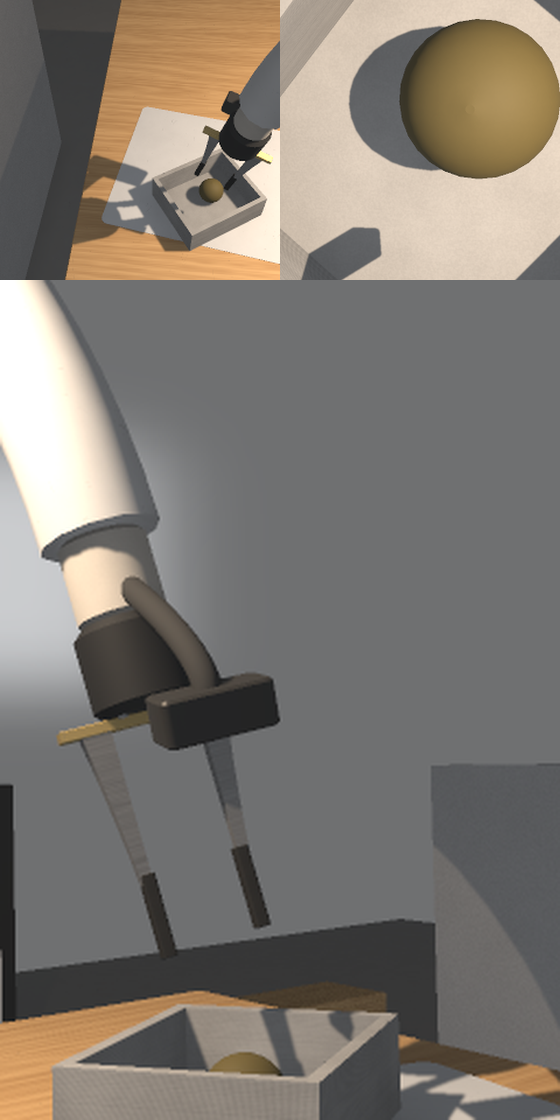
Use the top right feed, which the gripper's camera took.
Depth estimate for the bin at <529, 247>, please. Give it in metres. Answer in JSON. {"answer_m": 0.200}
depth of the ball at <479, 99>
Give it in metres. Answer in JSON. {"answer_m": 0.153}
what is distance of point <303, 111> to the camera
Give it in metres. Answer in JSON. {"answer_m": 0.206}
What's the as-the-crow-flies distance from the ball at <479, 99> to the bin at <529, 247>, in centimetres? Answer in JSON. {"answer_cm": 6.7}
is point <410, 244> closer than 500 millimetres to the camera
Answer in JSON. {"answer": true}
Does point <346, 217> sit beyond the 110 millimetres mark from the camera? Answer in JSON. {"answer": true}
